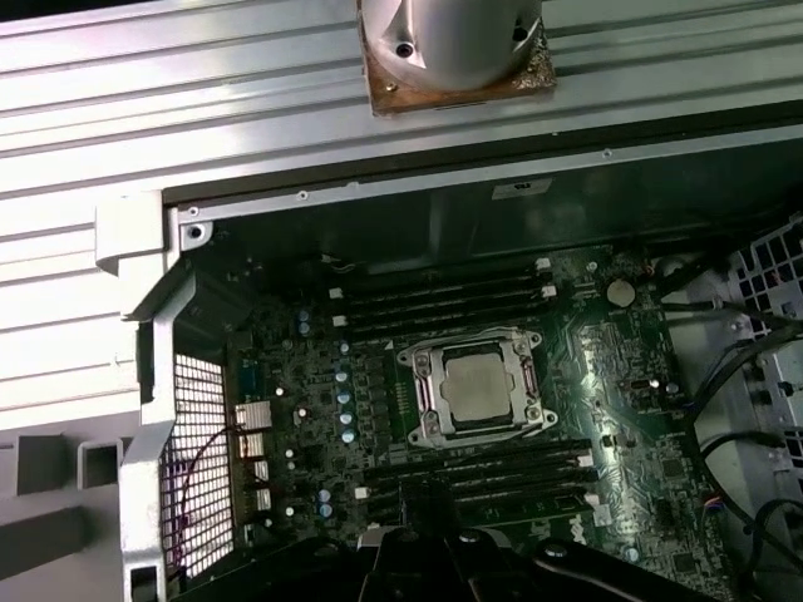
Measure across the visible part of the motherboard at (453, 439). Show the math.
Physical span ≈ 29.7 cm
Opposite edges: (240, 455), (681, 422)
Span in the image = √((681 − 240)² + (455 − 422)²) = 442 px
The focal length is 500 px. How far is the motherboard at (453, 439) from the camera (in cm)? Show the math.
Depth = focal length × physical span / span in the image = 500 × 29.7 / 442 = 33.6 cm
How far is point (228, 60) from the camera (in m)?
0.440
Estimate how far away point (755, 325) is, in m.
0.353
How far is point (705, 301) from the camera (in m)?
0.374
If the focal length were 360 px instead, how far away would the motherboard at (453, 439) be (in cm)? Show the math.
Depth = focal length × physical span / span in the image = 360 × 29.7 / 442 = 24.2 cm
